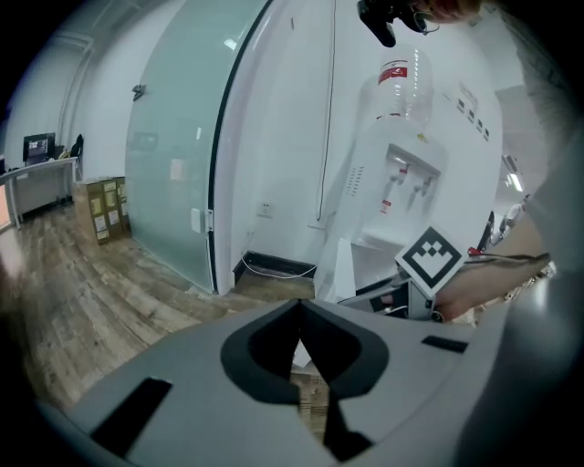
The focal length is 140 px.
measured depth of the point at (293, 269) (centimeters):
83
deeper object, the point at (371, 138) vs the point at (388, 312):
point at (371, 138)
greater camera distance (the point at (419, 203), the point at (296, 129)):
point at (296, 129)
foreground pick, the point at (212, 172) vs the point at (332, 195):
point at (212, 172)
3D dist the point at (371, 138) to the point at (388, 312) (centimeters):
55
